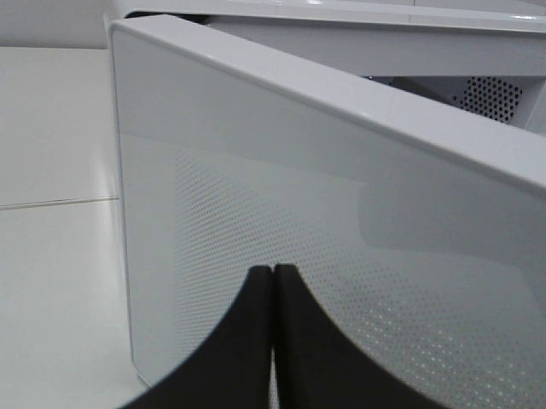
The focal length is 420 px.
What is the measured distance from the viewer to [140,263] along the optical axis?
24.0 centimetres

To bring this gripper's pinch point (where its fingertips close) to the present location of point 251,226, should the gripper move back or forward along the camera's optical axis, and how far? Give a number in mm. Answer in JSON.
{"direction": "forward", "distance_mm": 48}

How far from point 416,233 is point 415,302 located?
0.97 inches

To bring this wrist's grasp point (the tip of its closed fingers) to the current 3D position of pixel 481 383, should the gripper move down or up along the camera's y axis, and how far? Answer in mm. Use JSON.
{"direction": "down", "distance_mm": 28}

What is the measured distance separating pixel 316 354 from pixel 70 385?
0.290 metres

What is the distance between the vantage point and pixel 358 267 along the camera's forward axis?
5.59 inches

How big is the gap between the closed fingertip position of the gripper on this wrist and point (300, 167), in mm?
45

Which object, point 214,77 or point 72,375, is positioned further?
point 72,375

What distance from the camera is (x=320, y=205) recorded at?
14.3cm

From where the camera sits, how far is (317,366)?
7.0 centimetres

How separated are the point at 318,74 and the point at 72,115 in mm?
614

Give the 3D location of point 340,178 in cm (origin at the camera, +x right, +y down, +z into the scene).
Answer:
(2.2, -0.2, 13.4)

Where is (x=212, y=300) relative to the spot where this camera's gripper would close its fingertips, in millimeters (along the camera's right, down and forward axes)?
(-29, 24, 85)

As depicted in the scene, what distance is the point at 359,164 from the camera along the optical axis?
12.8 centimetres

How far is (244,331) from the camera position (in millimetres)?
82

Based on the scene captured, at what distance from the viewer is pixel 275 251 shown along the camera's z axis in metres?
0.165

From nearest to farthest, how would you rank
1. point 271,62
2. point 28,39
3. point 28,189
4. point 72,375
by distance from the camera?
point 271,62 < point 72,375 < point 28,189 < point 28,39

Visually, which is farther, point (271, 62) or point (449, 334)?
point (271, 62)

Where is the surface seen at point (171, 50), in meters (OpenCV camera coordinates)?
(-0.038, -0.052, 0.162)

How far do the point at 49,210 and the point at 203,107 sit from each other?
0.375 meters

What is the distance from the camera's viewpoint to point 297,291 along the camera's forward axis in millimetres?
99

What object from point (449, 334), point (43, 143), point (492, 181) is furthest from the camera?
point (43, 143)

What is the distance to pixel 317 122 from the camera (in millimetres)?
132

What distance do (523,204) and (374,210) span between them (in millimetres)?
40

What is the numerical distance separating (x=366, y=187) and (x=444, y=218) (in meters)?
0.024

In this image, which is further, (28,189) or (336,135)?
(28,189)

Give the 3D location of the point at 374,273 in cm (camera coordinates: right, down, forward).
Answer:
(3.4, 2.9, 13.9)
